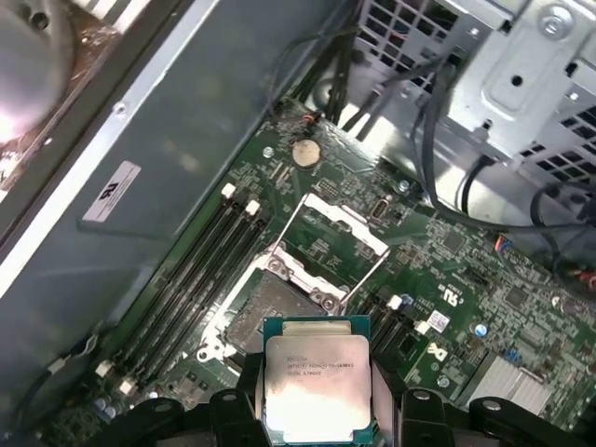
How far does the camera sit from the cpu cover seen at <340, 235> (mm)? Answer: Roughly 266 mm.
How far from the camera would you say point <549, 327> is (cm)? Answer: Point <549, 327> sits about 25.8 cm away.
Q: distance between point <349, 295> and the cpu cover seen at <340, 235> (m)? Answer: They're about 0.043 m apart.
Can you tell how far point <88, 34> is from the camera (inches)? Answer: Its depth is about 11.4 in.
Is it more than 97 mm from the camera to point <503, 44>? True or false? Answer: true
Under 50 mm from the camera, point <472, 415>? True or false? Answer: false
